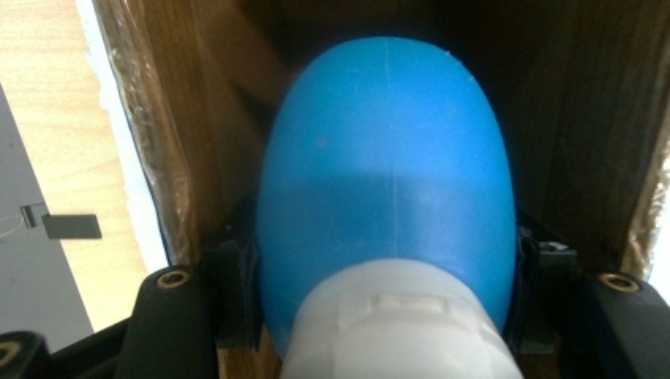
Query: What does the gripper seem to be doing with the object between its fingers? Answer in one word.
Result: Grasping
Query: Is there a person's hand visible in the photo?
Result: No, there is no hand in view.
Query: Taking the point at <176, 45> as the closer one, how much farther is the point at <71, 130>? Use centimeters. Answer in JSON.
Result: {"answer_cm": 17.6}
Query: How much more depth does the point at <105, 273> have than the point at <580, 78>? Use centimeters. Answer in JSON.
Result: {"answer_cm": 21.0}
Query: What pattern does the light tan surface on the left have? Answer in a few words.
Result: A wood-grain pattern
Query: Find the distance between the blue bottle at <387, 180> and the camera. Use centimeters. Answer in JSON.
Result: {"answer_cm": 6.7}
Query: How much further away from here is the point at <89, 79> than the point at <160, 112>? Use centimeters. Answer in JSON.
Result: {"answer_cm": 16.8}
